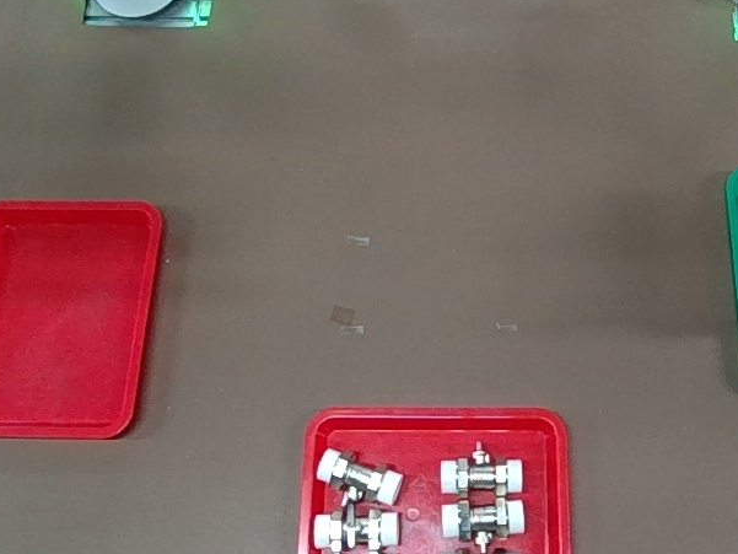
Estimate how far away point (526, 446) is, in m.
1.052
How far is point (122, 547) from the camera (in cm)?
101.1
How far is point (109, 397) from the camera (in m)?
1.063
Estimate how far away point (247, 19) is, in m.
1.267
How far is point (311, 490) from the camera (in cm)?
101.2
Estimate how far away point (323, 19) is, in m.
1.268
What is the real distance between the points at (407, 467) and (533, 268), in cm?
32.7
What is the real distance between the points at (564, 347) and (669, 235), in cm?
22.8
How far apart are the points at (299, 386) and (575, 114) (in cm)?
57.2
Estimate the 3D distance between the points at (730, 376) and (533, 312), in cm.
27.8
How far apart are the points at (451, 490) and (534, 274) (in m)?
0.322
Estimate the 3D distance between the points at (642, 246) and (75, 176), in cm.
83.7
